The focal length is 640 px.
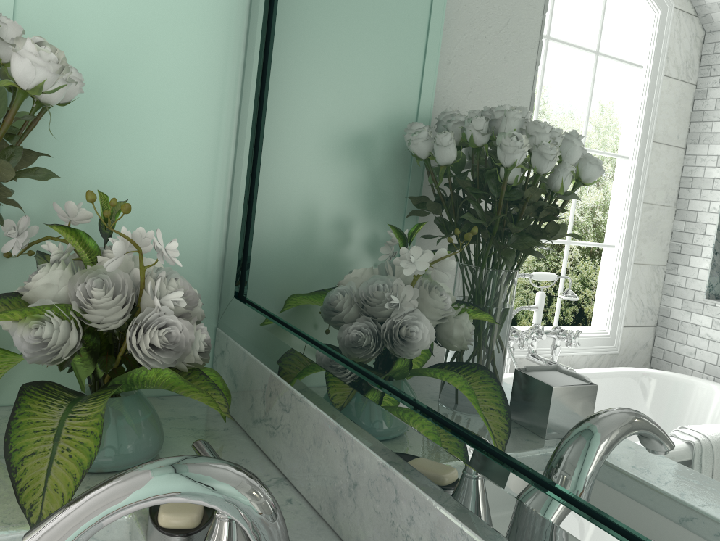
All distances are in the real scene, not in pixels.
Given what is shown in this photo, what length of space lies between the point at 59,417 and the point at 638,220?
70cm

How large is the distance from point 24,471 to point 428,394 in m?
0.47

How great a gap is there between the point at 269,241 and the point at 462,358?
0.52 meters

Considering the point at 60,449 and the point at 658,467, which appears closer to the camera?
the point at 658,467

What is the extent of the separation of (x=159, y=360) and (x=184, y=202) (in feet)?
1.34

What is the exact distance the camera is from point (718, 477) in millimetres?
426

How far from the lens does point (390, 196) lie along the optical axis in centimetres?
77

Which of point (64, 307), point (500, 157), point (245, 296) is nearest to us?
point (500, 157)

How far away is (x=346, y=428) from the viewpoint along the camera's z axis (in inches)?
32.0

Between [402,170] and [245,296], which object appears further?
[245,296]

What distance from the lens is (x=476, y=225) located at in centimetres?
63

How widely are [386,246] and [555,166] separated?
10.5 inches

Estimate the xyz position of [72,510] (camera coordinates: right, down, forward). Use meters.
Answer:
(-0.21, 0.18, 0.48)

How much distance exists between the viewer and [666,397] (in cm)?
46

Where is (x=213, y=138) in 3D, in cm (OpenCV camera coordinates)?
(-27, -25, 119)

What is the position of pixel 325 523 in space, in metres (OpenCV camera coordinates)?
(-0.04, 0.33, 0.85)

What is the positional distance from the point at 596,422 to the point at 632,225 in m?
0.16

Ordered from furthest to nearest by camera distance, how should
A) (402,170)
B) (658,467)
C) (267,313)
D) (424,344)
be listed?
(267,313) → (402,170) → (424,344) → (658,467)

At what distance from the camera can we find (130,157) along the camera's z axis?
112 centimetres

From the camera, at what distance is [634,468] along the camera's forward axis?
48cm

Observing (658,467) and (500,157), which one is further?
(500,157)

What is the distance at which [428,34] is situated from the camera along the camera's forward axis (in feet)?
2.34

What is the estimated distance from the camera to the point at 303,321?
3.14 feet
